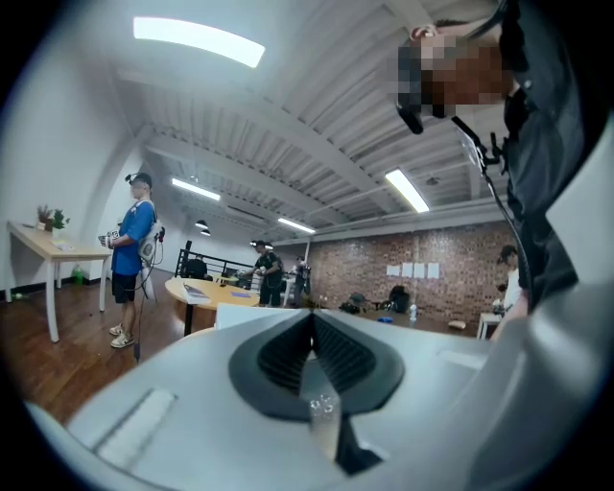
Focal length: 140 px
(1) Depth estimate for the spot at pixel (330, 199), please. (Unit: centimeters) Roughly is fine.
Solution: Around 343 centimeters.
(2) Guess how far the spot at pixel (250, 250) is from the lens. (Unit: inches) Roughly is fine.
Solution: Around 197 inches.
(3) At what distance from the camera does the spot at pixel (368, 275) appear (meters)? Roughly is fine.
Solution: Around 3.31 meters.
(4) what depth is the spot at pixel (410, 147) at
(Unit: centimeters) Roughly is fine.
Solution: Around 152 centimeters.
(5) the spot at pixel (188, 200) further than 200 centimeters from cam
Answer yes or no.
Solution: Yes.
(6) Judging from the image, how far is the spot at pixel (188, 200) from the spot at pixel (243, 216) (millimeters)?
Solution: Around 1926 millimeters.
